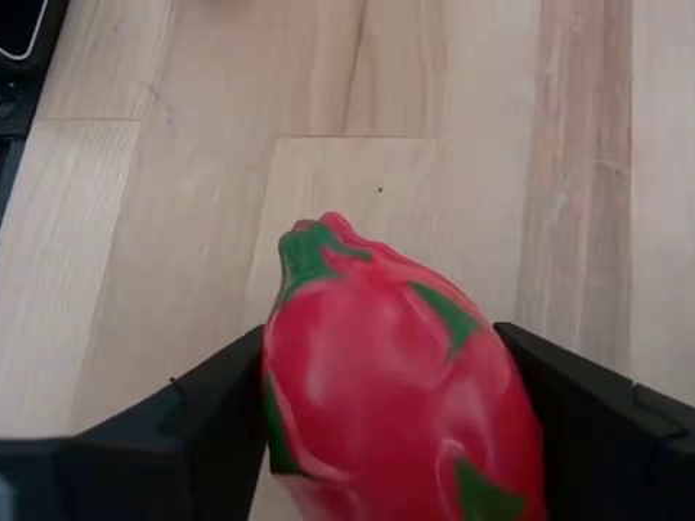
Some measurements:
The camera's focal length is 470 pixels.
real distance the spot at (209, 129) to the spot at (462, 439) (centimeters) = 11.5
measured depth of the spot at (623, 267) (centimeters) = 11.0
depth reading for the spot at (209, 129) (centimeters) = 14.2
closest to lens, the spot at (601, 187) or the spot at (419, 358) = spot at (419, 358)
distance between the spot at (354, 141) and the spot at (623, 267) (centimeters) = 7.4
